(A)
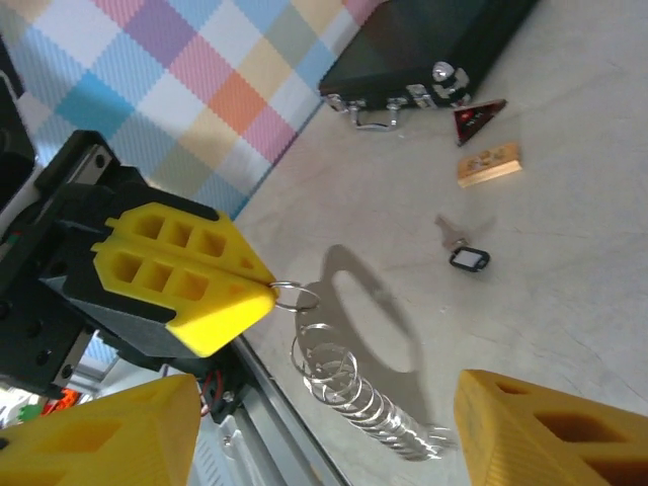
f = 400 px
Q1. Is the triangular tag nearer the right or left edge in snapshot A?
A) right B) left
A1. A) right

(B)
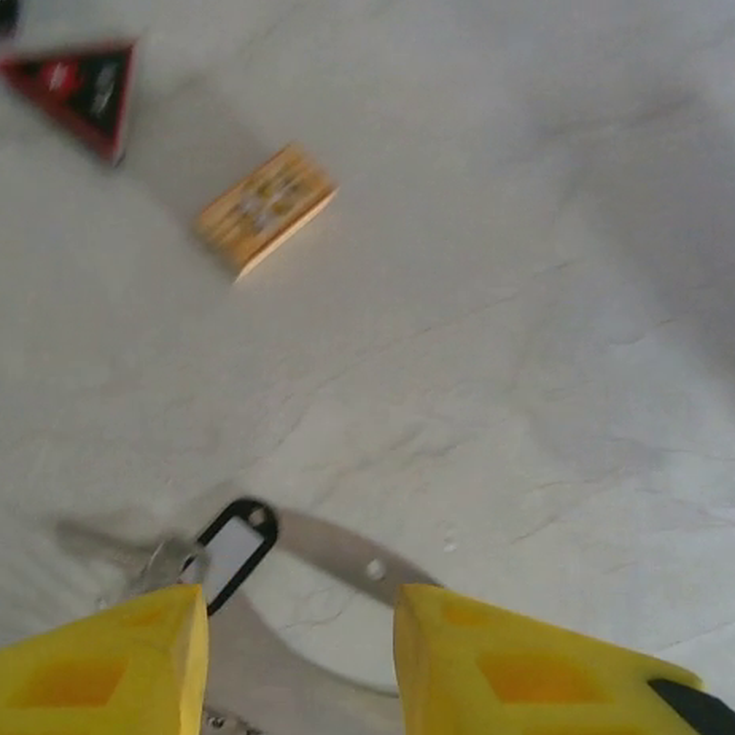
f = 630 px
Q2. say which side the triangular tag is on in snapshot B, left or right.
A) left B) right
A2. A) left

